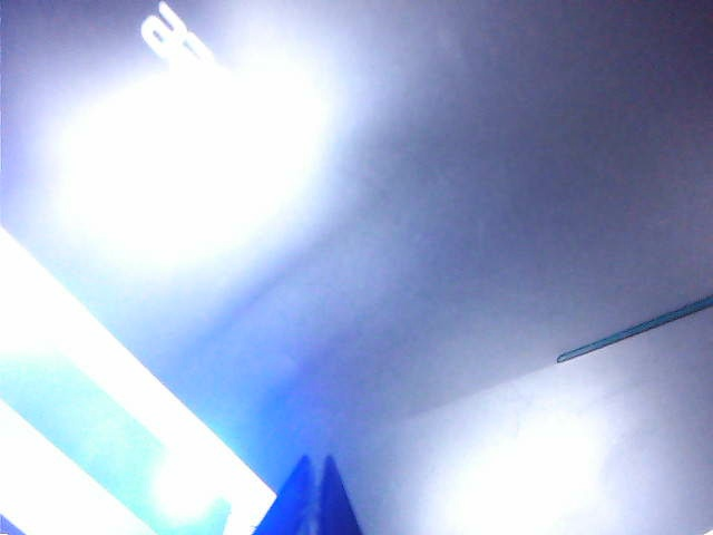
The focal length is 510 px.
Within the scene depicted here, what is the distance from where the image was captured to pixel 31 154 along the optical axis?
137 millimetres

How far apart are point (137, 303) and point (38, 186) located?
1.61 inches

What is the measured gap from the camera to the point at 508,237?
0.13 meters

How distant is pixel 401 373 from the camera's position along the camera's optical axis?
144 mm

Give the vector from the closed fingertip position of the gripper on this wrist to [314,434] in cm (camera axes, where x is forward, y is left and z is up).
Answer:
(5.4, 0.5, -1.2)

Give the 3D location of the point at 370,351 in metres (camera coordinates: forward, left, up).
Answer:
(0.143, -0.002, -0.024)

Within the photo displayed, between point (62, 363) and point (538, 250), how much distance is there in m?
0.14

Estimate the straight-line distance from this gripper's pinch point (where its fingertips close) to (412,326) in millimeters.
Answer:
54

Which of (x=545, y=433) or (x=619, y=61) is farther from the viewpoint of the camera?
(x=545, y=433)

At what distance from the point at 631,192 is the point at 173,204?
11.9 centimetres

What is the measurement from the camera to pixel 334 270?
138 mm

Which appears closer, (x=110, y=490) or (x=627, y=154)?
(x=627, y=154)

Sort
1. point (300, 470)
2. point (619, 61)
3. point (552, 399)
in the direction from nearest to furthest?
point (300, 470)
point (619, 61)
point (552, 399)

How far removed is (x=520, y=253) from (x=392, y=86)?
54 millimetres

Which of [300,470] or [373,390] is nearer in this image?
[300,470]

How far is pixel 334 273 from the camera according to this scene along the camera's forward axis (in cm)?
13.8

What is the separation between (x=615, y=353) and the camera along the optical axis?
5.45 inches

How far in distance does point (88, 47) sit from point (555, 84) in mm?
117

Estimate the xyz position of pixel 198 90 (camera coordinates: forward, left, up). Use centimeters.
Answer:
(13.0, 4.2, 4.5)

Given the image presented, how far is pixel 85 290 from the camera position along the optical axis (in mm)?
144

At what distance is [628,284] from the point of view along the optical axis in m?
0.13

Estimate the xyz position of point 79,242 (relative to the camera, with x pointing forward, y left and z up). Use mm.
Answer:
(141, 78, 6)

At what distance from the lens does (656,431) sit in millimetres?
143

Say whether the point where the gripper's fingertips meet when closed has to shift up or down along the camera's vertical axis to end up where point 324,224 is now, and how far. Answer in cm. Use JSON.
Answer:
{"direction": "up", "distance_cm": 4.8}

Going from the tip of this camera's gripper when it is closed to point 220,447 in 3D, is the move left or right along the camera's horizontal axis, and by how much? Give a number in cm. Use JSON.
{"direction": "left", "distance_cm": 3.4}

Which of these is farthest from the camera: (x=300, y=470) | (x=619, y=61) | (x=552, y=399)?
(x=552, y=399)

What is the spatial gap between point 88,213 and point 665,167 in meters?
0.15
